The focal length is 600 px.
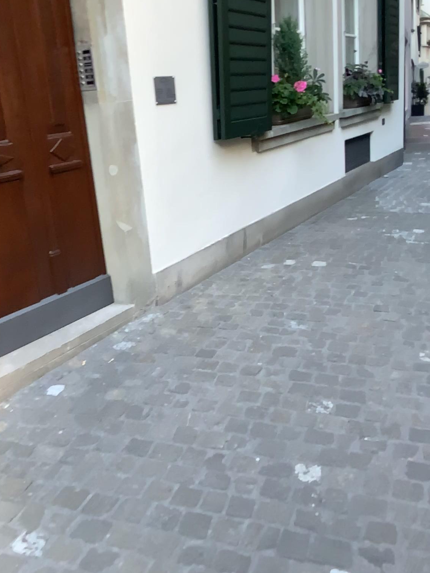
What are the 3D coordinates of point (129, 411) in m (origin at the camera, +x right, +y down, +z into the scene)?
(-0.34, 0.50, 2.43)

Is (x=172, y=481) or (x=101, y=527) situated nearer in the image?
(x=101, y=527)

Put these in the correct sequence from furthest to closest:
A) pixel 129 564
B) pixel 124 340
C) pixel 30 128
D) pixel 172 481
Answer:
1. pixel 124 340
2. pixel 30 128
3. pixel 172 481
4. pixel 129 564

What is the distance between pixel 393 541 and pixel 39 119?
2317mm

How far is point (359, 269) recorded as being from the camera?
4.00 metres

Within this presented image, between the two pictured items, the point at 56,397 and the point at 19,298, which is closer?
the point at 56,397

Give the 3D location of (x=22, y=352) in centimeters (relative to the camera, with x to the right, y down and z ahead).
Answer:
(-90, 31, 279)

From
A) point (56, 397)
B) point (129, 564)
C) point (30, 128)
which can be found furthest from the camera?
point (30, 128)

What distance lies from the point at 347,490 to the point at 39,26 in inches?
94.4

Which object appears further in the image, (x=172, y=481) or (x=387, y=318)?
(x=387, y=318)

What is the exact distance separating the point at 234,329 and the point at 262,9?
7.60 feet

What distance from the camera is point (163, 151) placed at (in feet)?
11.3

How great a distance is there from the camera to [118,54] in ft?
9.94

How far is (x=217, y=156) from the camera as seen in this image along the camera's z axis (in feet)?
13.1

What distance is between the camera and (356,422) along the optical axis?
90.5 inches

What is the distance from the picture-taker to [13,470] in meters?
2.09

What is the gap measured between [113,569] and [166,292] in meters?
2.09

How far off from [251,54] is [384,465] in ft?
9.78

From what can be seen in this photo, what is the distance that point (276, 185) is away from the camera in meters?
4.83

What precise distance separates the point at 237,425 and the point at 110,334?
1078 mm

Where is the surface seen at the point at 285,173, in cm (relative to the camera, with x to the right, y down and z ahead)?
(58, -93, 495)

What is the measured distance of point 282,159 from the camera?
4885 mm

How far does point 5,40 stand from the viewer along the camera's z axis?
8.53 feet
